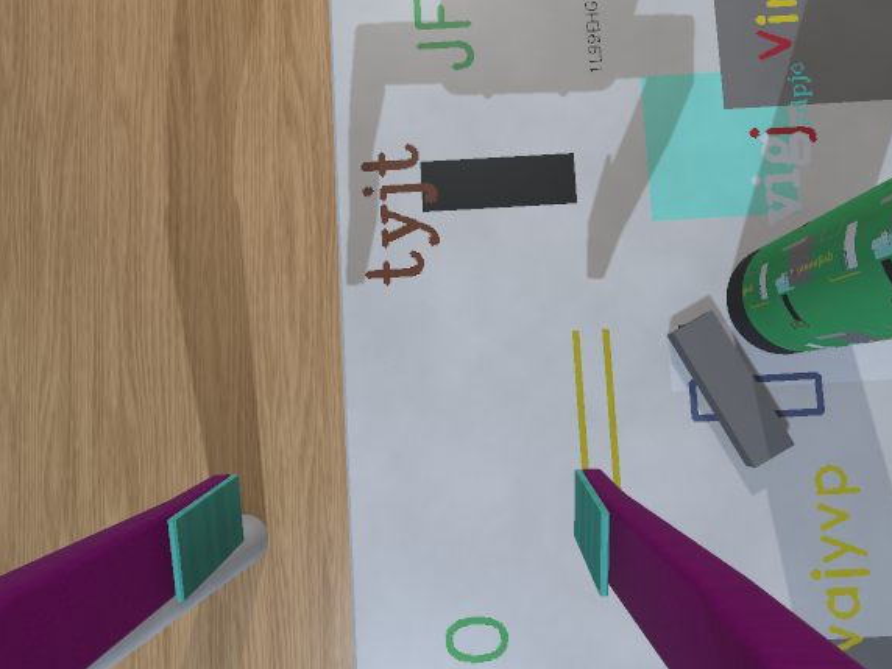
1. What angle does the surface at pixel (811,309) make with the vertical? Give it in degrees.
0
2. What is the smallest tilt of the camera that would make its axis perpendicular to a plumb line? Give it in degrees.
81
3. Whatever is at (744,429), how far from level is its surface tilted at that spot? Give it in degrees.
1
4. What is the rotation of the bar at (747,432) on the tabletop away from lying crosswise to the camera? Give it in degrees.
60
